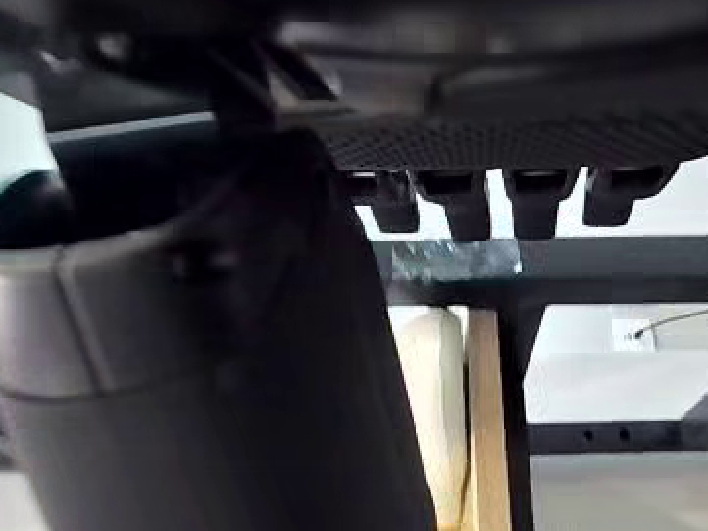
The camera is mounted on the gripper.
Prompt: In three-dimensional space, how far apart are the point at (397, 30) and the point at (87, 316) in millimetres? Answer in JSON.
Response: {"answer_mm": 34}

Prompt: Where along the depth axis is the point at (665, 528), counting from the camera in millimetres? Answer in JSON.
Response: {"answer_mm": 410}

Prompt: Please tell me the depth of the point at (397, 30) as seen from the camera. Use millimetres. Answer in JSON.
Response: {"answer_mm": 52}

